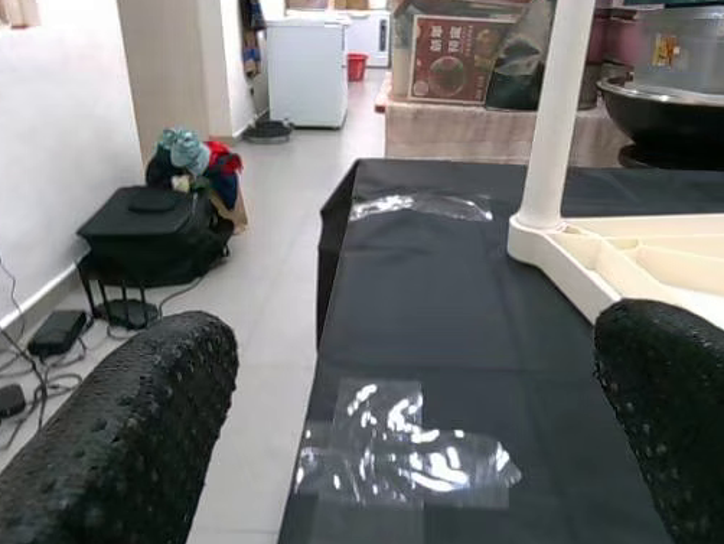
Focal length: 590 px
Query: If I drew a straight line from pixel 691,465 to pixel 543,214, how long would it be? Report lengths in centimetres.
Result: About 45.8 cm.
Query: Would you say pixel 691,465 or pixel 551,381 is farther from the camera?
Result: Pixel 551,381.
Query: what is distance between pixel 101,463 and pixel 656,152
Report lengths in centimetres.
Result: About 114.0 cm.
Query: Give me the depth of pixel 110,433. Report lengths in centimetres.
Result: About 6.5 cm.
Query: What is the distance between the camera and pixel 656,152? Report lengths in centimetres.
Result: About 102.9 cm.
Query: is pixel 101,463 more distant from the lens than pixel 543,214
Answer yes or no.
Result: No.
